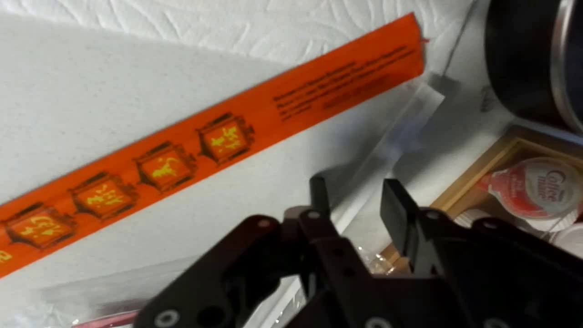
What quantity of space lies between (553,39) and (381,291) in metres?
0.130

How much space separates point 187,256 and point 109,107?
0.079 metres

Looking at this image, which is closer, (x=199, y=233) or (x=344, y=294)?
(x=344, y=294)

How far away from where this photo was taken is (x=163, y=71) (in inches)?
5.03

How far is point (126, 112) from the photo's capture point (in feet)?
0.427

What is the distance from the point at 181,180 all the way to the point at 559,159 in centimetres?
18.4

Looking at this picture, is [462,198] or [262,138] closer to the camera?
[262,138]

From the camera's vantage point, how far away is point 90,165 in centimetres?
13.2

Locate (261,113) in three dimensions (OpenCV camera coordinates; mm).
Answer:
(-14, -22, 141)

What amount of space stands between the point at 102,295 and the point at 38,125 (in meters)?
0.086

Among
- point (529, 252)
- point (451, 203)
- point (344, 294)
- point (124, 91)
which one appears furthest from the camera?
point (451, 203)

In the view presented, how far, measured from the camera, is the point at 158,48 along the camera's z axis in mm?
124

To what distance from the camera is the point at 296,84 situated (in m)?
0.142

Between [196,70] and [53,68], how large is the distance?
4.8 cm

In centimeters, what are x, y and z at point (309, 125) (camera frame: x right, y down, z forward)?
(0.7, -1.8, 15.2)

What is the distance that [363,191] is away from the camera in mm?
180

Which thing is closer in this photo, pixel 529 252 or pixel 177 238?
pixel 529 252

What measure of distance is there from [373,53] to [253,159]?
0.232 feet

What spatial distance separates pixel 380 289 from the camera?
0.261 feet

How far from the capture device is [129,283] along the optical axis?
16.1 centimetres

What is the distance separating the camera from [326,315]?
0.267 ft

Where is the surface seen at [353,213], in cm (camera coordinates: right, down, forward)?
(3.3, 2.7, 18.4)

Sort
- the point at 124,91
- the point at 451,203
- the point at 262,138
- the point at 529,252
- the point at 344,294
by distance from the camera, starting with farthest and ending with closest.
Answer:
the point at 451,203 → the point at 262,138 → the point at 124,91 → the point at 529,252 → the point at 344,294
